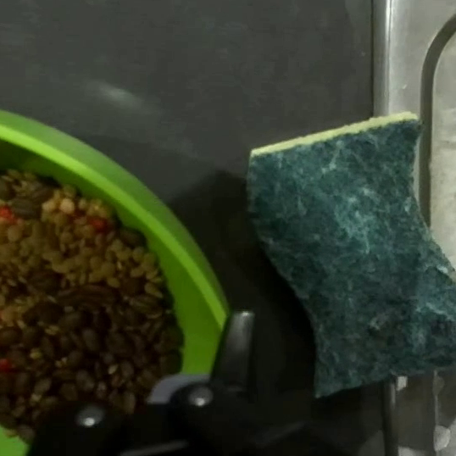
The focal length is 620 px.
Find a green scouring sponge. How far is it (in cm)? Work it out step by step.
Location: (353, 252)
Edges: (324, 132), (389, 377)
Span in the image = sqrt((389 - 324)**2 + (377 - 132)**2) = 253 px
True span ~ 10.7 cm
Depth = focal length * true span / span in the image = 620 * 10.7 / 253 = 26.2 cm
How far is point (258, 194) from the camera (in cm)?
23.2
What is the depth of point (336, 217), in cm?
24.0
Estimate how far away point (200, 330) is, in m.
0.231
